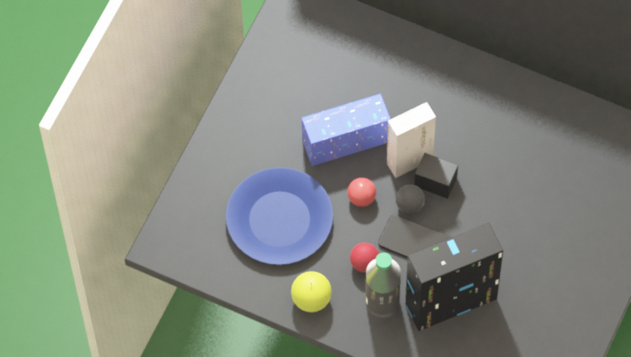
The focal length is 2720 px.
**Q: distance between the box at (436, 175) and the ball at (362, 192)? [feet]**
around 0.5 feet

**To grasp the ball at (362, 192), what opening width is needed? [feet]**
around 0.2 feet

